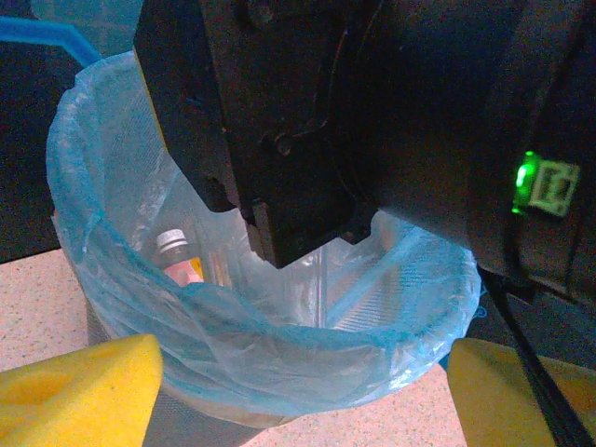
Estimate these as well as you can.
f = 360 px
Looking at the spot at 258,265 and the spot at 334,218, the one further back is the spot at 258,265.
Of the spot at 244,16 and the pale cap near 170,237, the more distant from the viewpoint is the pale cap near 170,237.
Along the camera's viewing axis, the spot at 10,129 is 30.0 cm out.
From the viewpoint of this photo, the spot at 225,318 is 13.3 cm away.
The scene depth at the spot at 342,346 is 14.6 cm.
Between the pale cap near 170,237 and the spot at 334,218, the distance is 32.3 cm.
A string stretched from the spot at 10,129 to the spot at 244,16 would measure 34.1 cm.
Straight-line distance, the spot at 342,346 to the spot at 225,318: 4.9 cm.
